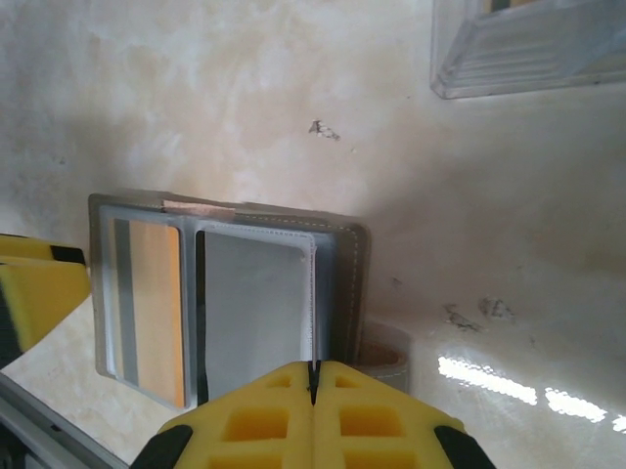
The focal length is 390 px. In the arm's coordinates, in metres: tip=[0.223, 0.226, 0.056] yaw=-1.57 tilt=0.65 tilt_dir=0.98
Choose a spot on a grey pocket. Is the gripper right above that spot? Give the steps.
Grey pocket: at (256, 303)
Going straight down, the gripper lands at: (387, 328)
Offset right in the picture: about -0.047 m
Offset up in the picture: about 0.005 m
Picture right, in the arm's axes = (cos(yaw), sin(yaw)) = (cos(-1.57), sin(-1.57)) = (0.001, -1.000)
Picture up, in the arm's axes = (-sin(yaw), cos(yaw)) = (1.000, 0.001)
Move = offset right * picture right + offset up * picture up = -0.047 * (0.001, -1.000) + 0.005 * (1.000, 0.001) = (0.005, 0.047) m
New position = tip + move = (0.223, 0.226) + (0.005, 0.047) = (0.228, 0.273) m
Length of the move = sqrt(0.005^2 + 0.047^2) = 0.047 m
Lined up (within 0.02 m)? 0.047 >= 0.02, so no
